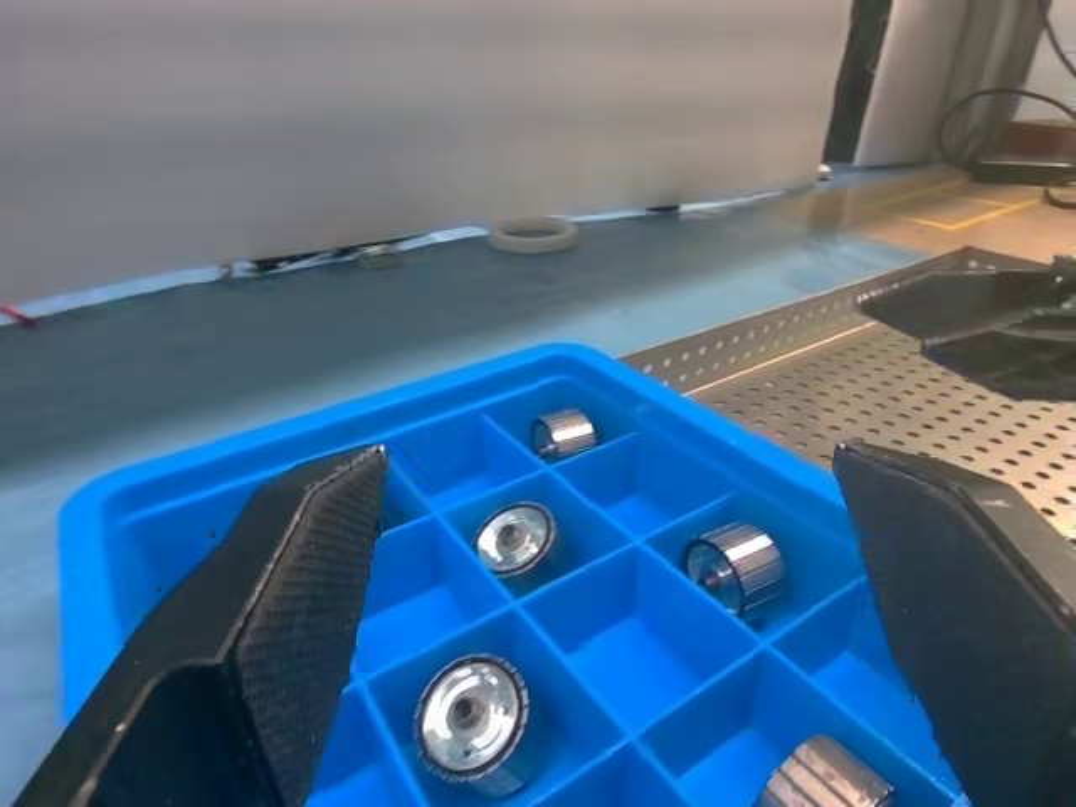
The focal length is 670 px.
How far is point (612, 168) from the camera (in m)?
0.73
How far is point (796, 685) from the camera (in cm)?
18.7
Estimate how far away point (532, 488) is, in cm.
27.1
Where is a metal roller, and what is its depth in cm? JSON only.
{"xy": [733, 562], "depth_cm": 23.1}
